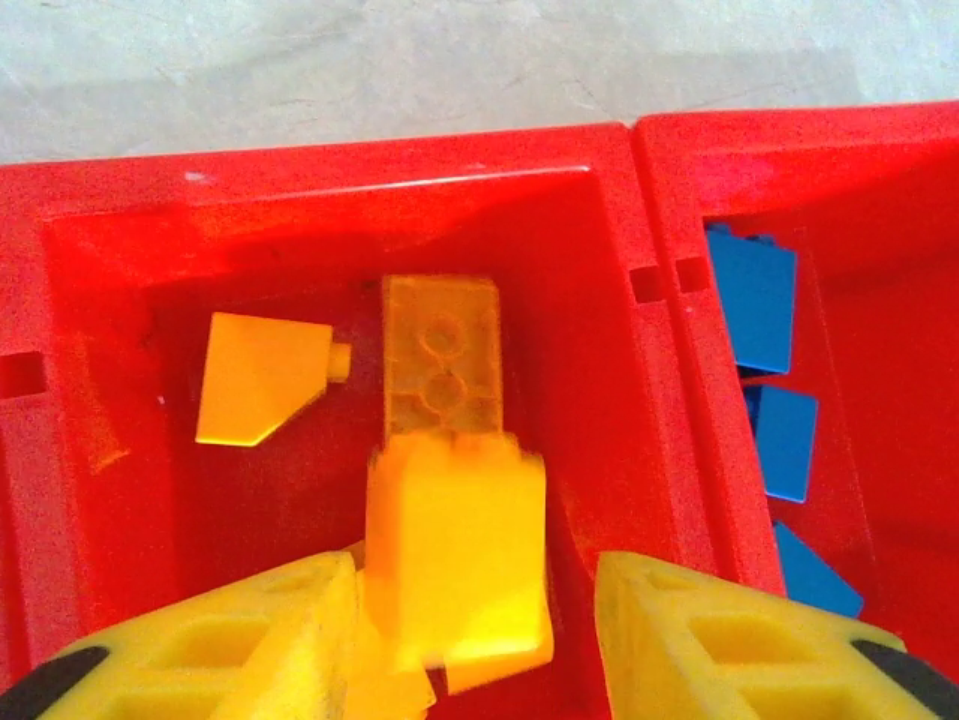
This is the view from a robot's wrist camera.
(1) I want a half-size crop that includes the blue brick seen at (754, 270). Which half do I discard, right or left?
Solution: Left
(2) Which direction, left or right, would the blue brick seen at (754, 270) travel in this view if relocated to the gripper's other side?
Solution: Left
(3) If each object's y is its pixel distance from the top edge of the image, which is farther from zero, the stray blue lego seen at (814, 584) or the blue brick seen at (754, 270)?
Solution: The stray blue lego
